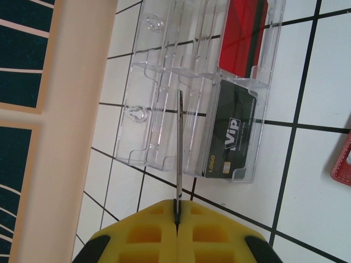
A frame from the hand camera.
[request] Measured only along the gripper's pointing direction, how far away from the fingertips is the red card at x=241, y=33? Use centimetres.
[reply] 16.0
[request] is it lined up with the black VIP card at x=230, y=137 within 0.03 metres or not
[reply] no
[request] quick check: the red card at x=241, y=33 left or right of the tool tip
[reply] right
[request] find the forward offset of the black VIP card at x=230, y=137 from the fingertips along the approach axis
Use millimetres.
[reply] 107
